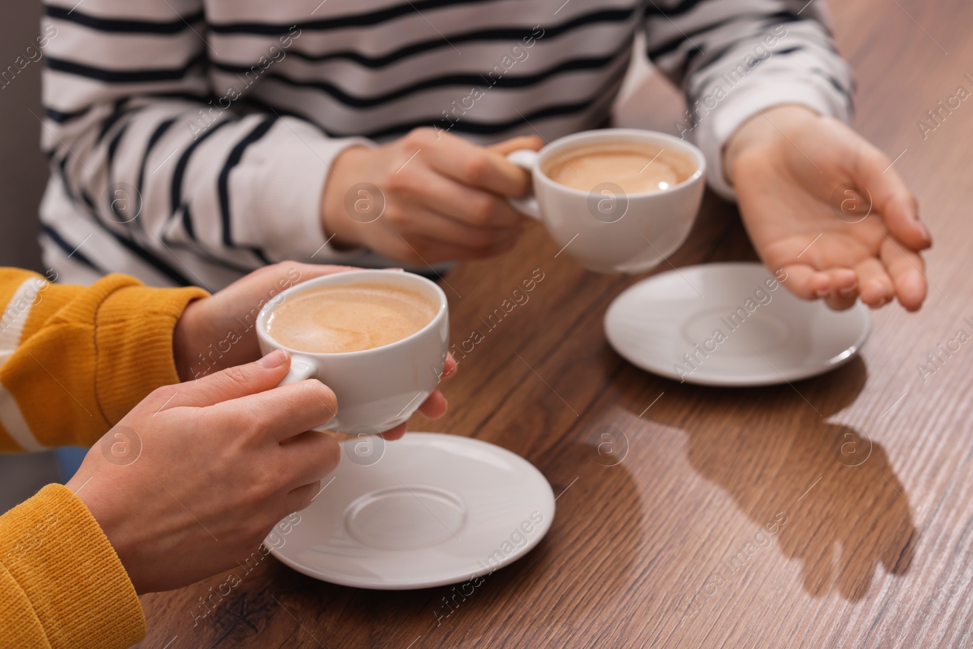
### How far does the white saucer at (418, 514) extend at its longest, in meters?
0.15

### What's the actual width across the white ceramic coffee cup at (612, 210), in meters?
0.08

